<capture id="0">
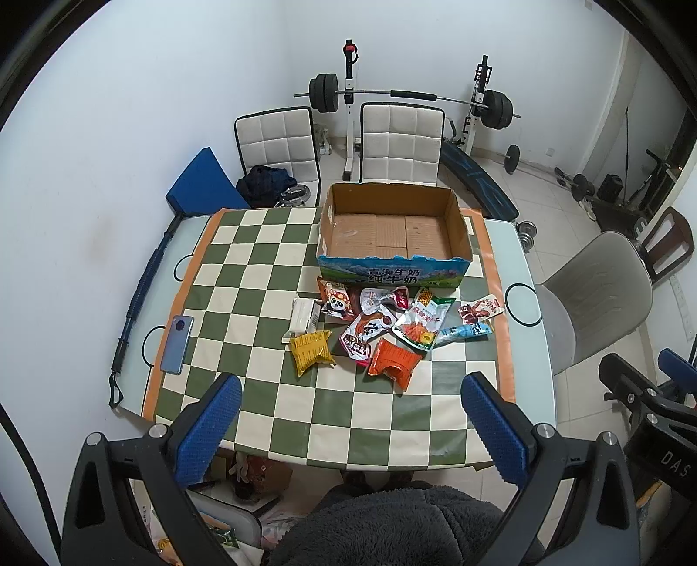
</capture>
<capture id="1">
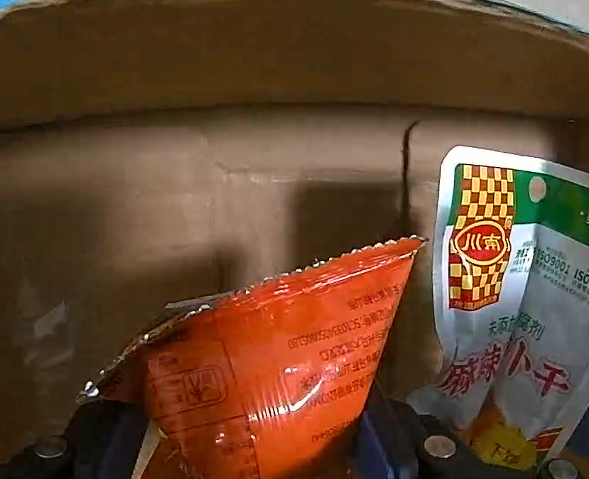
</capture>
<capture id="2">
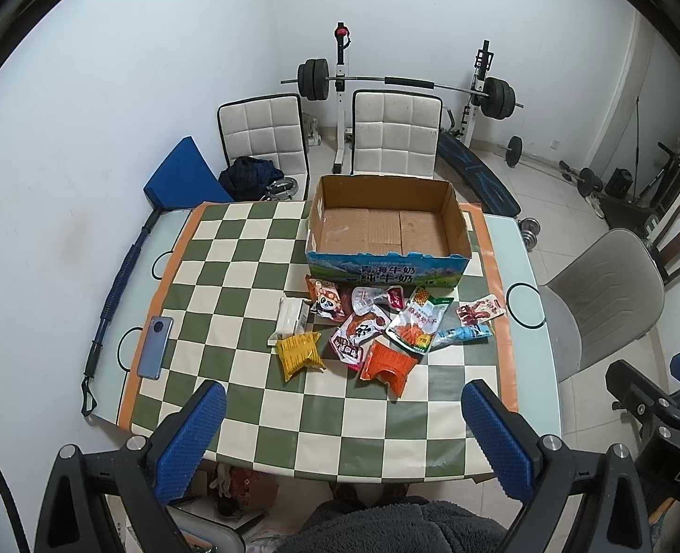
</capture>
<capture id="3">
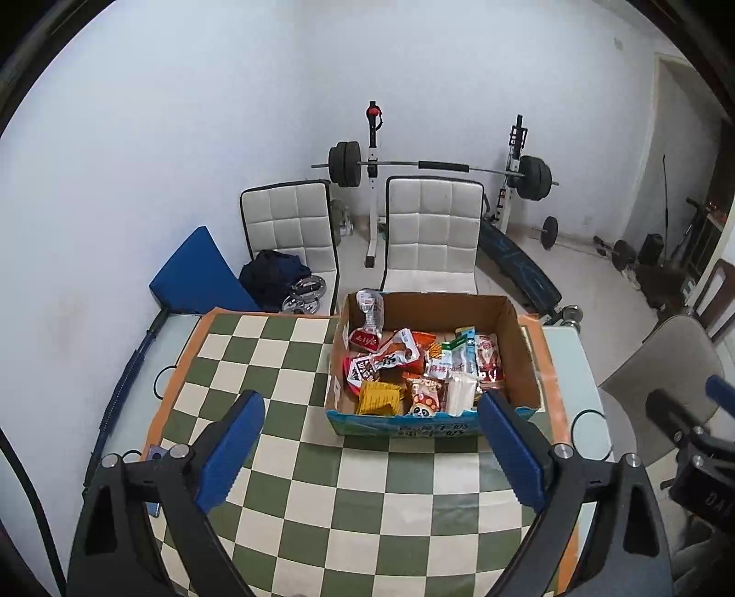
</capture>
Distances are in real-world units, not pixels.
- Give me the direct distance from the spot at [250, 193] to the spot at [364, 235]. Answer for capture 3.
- Just about 134.0 centimeters.
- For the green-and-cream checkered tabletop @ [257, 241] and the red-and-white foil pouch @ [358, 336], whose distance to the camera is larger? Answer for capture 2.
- The green-and-cream checkered tabletop is the more distant one.
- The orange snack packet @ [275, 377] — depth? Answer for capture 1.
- 8.1 centimeters or so.
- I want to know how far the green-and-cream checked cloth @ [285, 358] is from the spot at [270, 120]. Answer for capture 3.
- About 137.6 centimeters.
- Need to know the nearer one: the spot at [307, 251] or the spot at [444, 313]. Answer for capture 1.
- The spot at [444, 313].
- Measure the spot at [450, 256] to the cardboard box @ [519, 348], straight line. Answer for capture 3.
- About 83.1 centimeters apart.
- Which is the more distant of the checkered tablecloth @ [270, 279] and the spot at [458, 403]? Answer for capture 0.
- I think the checkered tablecloth @ [270, 279].
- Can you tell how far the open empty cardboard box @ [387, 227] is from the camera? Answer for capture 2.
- I'd say 76.5 centimeters.
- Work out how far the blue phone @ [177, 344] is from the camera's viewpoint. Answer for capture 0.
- Its depth is about 59.5 centimeters.
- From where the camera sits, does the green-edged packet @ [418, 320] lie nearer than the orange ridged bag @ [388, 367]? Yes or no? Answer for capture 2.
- No.
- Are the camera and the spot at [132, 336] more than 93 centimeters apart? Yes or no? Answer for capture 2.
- No.
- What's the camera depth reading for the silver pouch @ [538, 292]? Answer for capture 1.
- Its depth is about 14.3 centimeters.
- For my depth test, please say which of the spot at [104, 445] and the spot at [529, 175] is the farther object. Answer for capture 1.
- I think the spot at [529, 175].
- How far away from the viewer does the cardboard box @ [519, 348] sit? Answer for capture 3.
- I'd estimate 46.4 centimeters.
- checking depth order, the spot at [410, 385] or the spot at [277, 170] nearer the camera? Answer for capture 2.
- The spot at [410, 385] is closer.
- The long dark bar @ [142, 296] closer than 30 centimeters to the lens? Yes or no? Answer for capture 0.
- No.
